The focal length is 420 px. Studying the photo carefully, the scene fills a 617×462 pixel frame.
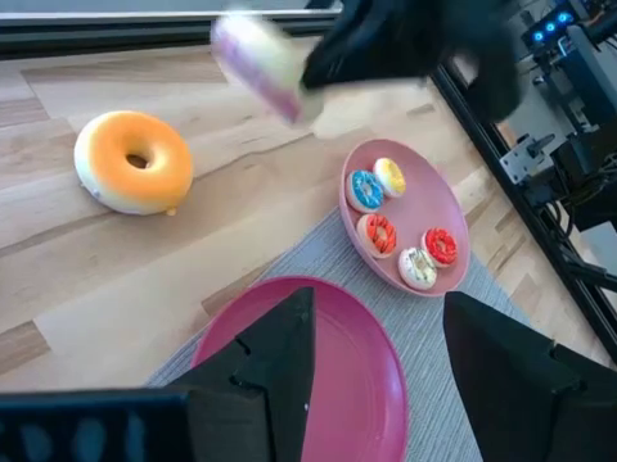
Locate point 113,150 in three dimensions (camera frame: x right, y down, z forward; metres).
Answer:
(-0.140, -0.058, 0.315)

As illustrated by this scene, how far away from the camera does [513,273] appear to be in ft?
1.931

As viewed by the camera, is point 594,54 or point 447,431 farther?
point 594,54

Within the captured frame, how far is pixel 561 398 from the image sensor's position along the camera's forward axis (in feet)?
0.186

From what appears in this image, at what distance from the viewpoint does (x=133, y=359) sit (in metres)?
0.292

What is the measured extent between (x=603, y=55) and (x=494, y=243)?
618mm

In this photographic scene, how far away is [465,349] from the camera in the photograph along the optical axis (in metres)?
0.088

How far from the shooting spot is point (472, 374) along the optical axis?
0.086 metres

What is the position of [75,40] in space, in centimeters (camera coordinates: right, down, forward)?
(-18.7, -15.4, 35.4)

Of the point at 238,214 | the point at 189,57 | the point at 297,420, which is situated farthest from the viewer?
the point at 189,57

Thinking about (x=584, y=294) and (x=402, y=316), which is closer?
(x=402, y=316)

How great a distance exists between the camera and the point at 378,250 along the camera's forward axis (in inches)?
16.77

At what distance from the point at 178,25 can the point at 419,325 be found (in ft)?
1.295

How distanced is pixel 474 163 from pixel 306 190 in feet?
1.162

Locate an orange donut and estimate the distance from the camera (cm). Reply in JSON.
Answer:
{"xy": [133, 162], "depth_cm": 33.3}

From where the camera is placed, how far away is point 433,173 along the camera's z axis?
0.528m

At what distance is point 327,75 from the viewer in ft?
0.862
